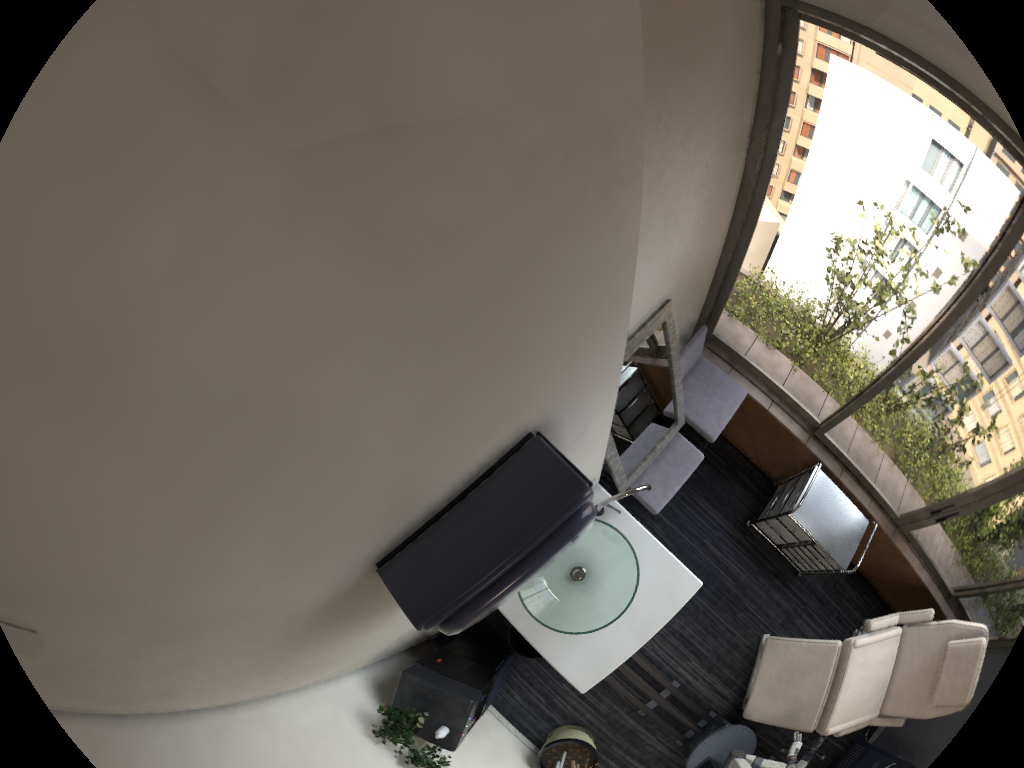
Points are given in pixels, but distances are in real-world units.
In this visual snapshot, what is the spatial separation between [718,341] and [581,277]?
180.9 cm

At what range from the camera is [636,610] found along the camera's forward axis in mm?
980

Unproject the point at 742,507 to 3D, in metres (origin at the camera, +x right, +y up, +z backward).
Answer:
(1.517, -0.813, -1.789)

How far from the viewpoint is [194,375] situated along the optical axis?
118 millimetres

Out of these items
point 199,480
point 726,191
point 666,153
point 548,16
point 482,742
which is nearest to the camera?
point 548,16

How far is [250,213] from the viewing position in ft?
0.328

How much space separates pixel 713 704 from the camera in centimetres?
119.1

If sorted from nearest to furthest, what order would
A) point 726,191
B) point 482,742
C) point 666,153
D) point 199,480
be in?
point 199,480, point 666,153, point 726,191, point 482,742

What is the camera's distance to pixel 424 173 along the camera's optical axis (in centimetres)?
14.4

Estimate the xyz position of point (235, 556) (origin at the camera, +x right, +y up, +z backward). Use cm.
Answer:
(-24.3, -15.2, -20.3)

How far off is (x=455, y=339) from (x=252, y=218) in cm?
16.1

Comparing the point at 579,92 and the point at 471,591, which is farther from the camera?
the point at 471,591

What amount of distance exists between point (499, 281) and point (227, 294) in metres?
0.174

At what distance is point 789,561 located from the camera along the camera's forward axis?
1463mm

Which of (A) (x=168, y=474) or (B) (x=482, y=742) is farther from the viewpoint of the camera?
(B) (x=482, y=742)

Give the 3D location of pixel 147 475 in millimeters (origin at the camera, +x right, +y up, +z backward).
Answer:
(-217, -54, -113)

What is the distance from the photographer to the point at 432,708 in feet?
2.863

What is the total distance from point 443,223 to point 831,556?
2185 millimetres

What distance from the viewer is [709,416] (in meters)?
1.533

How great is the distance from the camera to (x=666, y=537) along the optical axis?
183.3 centimetres

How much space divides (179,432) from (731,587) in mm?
2472

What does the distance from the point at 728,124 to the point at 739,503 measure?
2.121 meters

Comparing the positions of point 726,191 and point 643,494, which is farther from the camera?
point 643,494
